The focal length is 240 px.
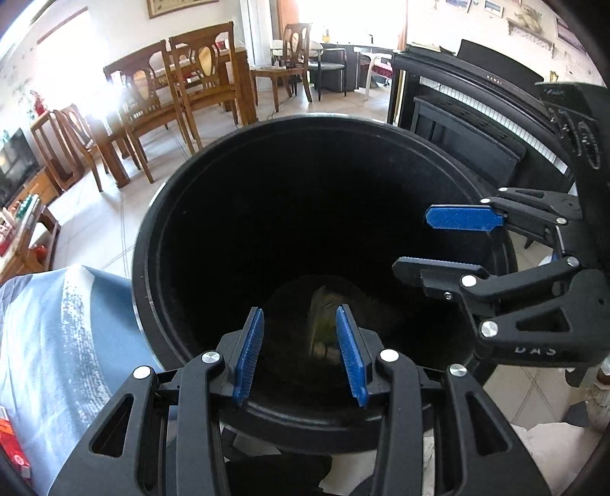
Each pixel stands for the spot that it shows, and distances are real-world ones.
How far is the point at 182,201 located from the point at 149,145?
2.58m

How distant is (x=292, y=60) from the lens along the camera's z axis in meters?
1.95

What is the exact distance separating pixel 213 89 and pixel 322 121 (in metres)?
1.74

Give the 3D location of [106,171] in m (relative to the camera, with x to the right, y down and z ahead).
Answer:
(-2.022, -0.887, 1.740)

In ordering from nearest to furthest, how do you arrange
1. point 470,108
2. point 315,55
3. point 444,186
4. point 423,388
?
point 423,388 < point 444,186 < point 470,108 < point 315,55

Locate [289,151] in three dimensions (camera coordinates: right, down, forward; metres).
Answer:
(-0.011, -0.110, 0.230)

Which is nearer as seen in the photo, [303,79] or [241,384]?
[241,384]

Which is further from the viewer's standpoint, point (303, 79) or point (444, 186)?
point (303, 79)

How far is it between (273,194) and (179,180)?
0.11 metres

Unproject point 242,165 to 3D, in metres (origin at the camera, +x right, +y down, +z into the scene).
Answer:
(-0.055, -0.088, 0.214)

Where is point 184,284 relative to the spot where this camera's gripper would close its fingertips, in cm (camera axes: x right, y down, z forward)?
(-8.3, -1.4, 2.5)

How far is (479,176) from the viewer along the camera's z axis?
1168 mm

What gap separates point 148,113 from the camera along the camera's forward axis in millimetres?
1202

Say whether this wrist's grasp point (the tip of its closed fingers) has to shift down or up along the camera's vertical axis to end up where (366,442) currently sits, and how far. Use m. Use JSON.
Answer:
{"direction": "down", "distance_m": 0.049}

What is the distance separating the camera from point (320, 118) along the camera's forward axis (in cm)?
21.9

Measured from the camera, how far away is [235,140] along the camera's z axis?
7.78 inches

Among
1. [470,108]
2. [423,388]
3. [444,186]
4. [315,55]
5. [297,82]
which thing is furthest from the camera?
[297,82]

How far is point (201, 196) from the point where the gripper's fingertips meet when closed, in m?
0.13

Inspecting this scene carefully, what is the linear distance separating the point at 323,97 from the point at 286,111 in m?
0.68

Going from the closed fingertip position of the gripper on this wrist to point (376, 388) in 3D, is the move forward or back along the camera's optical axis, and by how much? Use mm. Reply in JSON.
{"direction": "back", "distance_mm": 67}

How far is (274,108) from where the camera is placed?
7.152ft

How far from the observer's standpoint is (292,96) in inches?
96.25

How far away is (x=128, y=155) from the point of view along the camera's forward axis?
6.033 feet

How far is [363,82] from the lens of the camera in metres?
2.53

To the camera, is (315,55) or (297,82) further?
(297,82)

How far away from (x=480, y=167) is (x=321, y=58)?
6.992ft

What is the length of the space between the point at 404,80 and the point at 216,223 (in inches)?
73.53
